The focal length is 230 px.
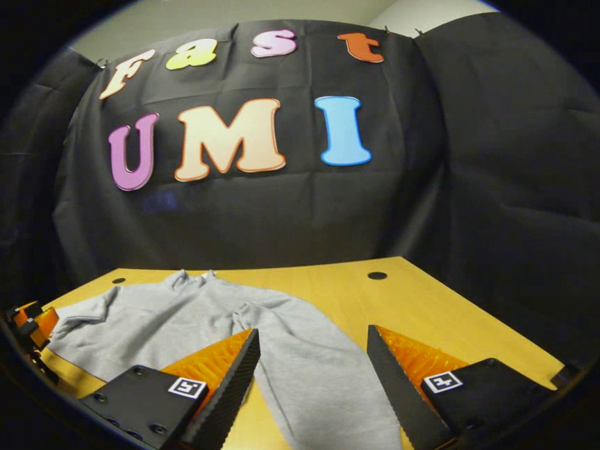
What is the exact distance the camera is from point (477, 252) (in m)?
0.631

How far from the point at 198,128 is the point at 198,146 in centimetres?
8.1

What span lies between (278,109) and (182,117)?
356mm

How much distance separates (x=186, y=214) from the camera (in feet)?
2.276

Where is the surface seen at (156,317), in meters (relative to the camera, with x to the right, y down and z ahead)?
(-0.301, 0.213, 0.352)

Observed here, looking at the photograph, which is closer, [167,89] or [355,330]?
[355,330]

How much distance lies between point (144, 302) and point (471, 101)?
128.6 cm

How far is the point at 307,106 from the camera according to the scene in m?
0.678

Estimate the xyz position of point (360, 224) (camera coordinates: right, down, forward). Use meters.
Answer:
(0.203, -0.002, 0.725)

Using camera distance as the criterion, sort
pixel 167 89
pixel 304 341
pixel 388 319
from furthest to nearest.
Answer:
1. pixel 167 89
2. pixel 388 319
3. pixel 304 341

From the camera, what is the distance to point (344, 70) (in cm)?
66.3

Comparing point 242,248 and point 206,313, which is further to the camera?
point 242,248

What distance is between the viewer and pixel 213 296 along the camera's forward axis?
48.1 cm

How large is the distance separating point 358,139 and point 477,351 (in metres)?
0.747

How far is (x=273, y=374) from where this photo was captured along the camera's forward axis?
240 mm

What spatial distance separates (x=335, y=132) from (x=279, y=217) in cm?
37.5

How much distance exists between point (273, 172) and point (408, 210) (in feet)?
1.688

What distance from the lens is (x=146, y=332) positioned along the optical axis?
0.982 feet

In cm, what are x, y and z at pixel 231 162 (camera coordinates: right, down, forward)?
(-22.7, -23.3, 68.6)

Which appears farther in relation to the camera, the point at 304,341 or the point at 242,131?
the point at 242,131

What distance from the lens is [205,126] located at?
0.659m

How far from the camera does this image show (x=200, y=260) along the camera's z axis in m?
0.723

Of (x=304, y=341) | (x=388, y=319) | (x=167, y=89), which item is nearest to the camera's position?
(x=304, y=341)
